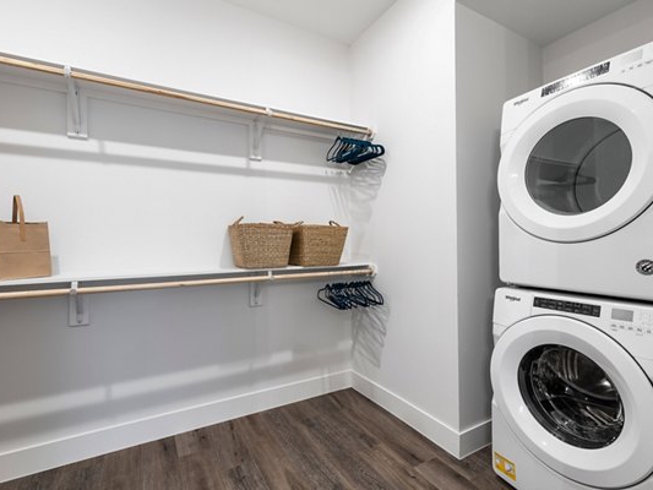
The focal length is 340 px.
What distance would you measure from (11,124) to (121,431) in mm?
1404

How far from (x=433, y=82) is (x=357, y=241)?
39.1 inches

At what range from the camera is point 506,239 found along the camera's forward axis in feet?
4.34

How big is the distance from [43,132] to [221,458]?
62.7 inches

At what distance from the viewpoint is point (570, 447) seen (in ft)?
3.57

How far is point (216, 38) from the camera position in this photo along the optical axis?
5.96ft

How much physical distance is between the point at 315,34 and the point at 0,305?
2093 mm

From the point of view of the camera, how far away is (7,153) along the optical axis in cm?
142

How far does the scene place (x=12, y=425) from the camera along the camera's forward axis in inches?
56.4

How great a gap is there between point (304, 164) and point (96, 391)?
5.04 ft

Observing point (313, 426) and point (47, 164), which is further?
point (313, 426)

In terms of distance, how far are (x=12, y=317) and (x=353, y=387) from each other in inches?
69.3

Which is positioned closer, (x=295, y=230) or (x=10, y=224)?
(x=10, y=224)

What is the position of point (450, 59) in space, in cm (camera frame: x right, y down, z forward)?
(55, -82, 151)

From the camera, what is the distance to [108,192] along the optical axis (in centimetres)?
159

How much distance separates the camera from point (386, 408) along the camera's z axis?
1.92m

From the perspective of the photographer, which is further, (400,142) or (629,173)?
(400,142)

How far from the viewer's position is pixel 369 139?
79.5 inches

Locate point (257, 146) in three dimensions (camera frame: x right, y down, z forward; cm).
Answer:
(-37, -54, 188)

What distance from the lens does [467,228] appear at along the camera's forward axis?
4.99 ft

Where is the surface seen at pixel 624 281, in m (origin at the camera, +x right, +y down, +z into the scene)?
(0.88, 0.11, 0.99)

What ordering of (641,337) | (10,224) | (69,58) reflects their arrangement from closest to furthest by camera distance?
1. (641,337)
2. (10,224)
3. (69,58)

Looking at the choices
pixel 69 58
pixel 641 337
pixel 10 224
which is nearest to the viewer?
pixel 641 337
